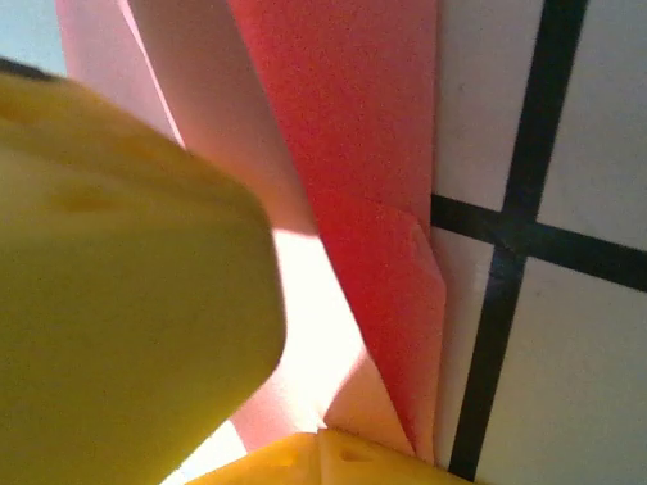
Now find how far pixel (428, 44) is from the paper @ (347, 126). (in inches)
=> 0.6 inches
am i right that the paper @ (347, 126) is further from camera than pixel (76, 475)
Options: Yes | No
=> Yes
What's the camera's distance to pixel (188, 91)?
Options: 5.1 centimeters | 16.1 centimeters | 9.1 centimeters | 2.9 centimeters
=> 9.1 centimeters
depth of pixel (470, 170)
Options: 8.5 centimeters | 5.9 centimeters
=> 5.9 centimeters
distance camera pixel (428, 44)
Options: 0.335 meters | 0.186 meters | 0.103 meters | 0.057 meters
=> 0.057 meters
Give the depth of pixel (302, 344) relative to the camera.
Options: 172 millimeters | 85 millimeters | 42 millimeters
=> 85 millimeters
